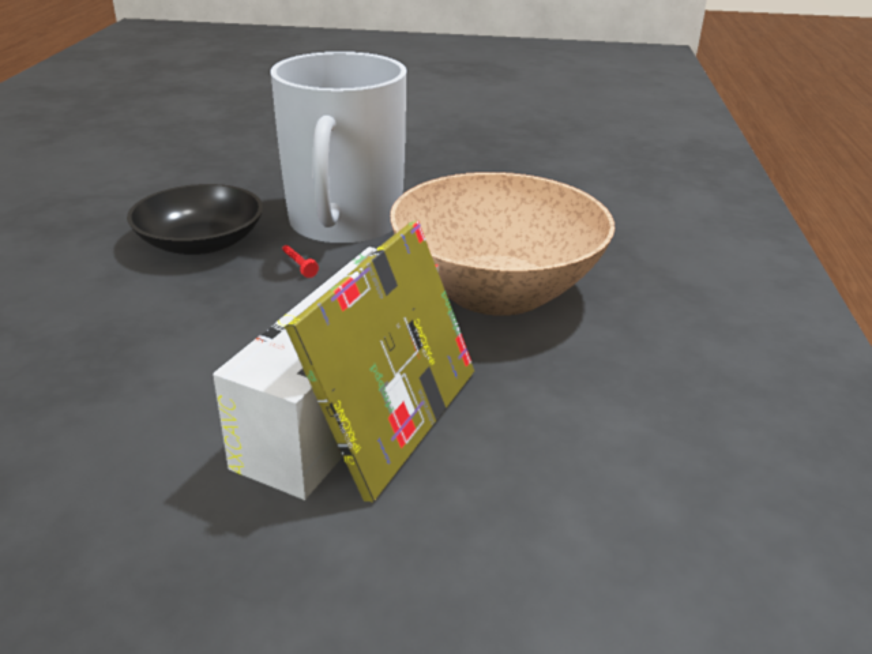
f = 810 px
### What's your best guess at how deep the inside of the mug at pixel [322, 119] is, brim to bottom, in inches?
4.3in

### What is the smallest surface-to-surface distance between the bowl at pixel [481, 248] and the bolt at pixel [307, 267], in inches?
2.5in

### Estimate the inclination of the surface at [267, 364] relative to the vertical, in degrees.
90 degrees

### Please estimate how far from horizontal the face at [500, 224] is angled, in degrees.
52 degrees

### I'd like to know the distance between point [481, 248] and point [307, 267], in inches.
4.8in

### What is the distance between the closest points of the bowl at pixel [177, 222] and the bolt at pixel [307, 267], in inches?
1.0in

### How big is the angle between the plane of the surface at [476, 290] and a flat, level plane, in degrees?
58 degrees

